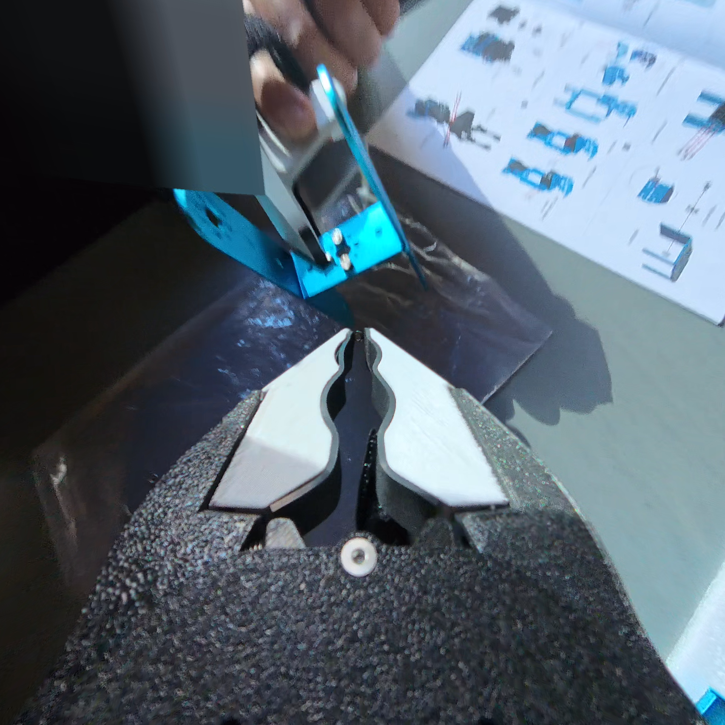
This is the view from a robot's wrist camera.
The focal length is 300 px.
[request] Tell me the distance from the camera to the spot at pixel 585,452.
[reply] 184 millimeters
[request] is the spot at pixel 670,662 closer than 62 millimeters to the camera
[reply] nope
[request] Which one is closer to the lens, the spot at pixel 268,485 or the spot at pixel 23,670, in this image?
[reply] the spot at pixel 268,485
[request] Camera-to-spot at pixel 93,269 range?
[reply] 232 millimeters
